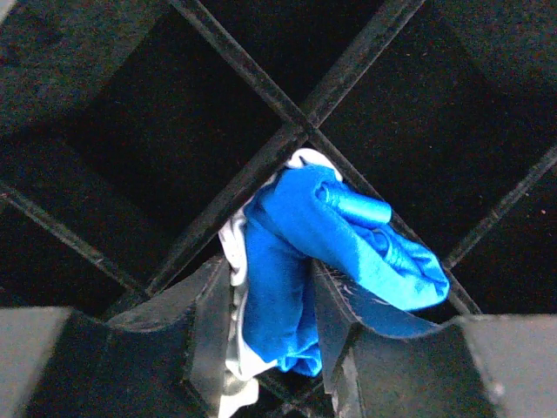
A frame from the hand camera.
Relative to the camera, point (x=459, y=183) sits at a depth of 15.1 cm.
Relative to the camera, point (x=441, y=28) sits at a depth of 15.2 cm.
Relative to the camera, point (x=18, y=223) sits at a depth of 16.8 cm.
Relative to the camera, point (x=305, y=268) sits at a depth of 12.5 cm.
